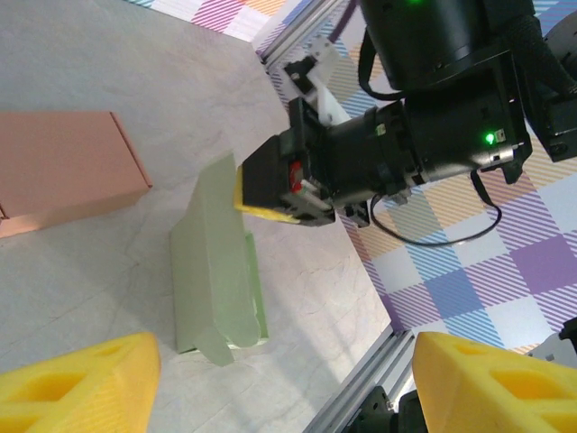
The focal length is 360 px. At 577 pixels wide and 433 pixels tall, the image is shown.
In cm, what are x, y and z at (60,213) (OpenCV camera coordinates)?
(-21.1, -0.4, 33.2)

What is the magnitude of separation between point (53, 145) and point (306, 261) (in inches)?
16.27

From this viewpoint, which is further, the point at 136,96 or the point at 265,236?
the point at 265,236

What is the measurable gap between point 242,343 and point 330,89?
69.8cm

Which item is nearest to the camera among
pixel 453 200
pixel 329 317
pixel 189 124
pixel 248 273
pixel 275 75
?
pixel 248 273

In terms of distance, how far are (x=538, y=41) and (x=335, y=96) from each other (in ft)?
2.280

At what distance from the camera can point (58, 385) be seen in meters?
0.071

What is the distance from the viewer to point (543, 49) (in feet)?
0.533

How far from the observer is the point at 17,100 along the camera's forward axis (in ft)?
1.240

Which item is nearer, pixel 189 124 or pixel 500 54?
pixel 500 54

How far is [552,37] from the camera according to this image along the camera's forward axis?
7.52 inches

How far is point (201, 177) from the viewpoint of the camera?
33.5cm

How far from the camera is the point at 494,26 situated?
0.168 metres

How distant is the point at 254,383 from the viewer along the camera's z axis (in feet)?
1.442

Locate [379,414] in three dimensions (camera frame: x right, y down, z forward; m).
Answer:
(0.146, 0.301, 0.537)

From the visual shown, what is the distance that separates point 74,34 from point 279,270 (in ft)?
1.439

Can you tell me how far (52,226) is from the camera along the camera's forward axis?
1.147 ft

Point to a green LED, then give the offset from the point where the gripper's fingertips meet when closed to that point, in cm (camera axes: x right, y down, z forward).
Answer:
[490,138], offset (11.0, -7.7, 9.4)
